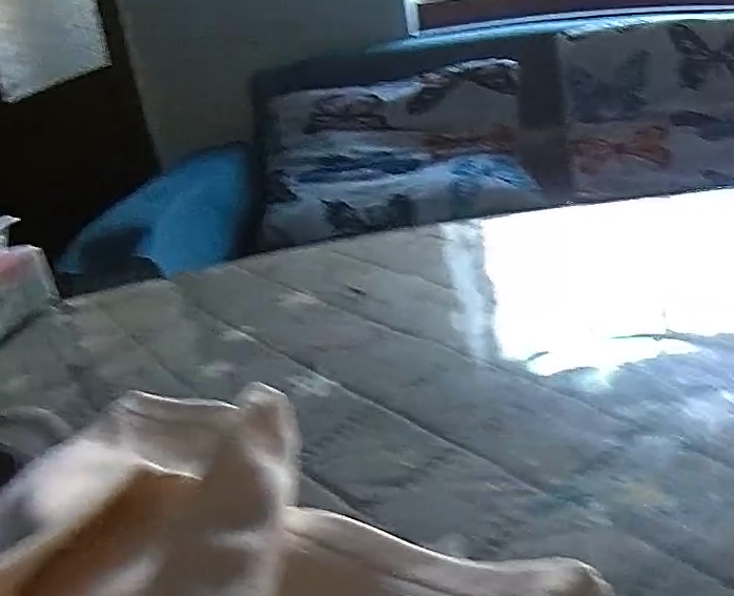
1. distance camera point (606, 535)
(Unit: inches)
9.7
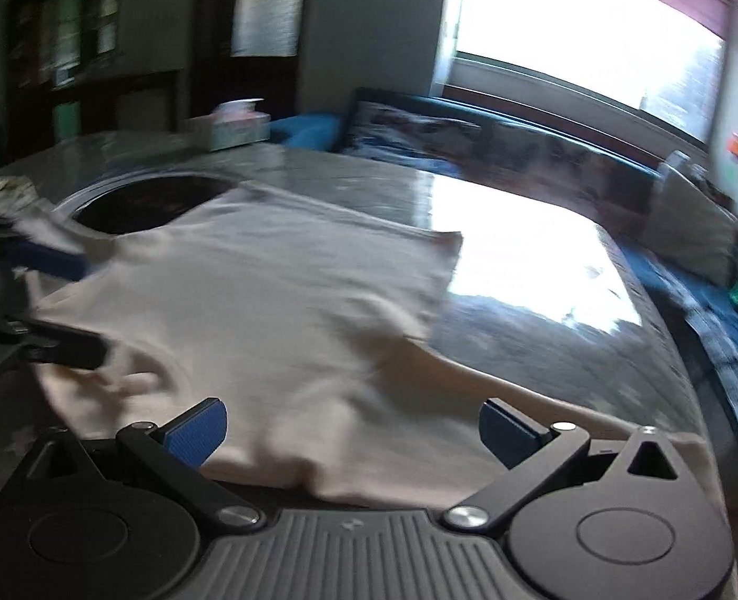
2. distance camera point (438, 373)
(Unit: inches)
8.8
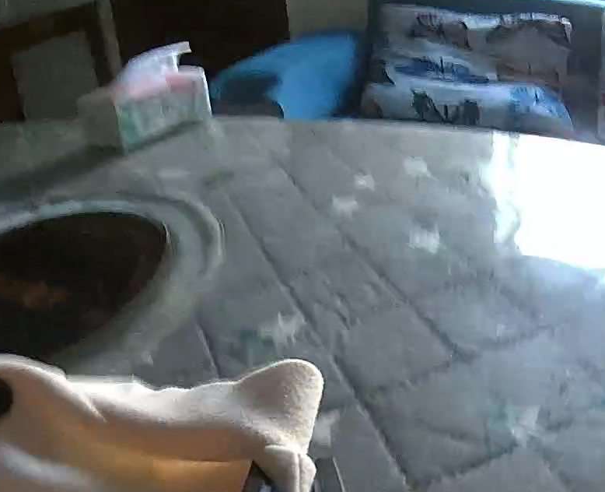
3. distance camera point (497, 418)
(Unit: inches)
8.9
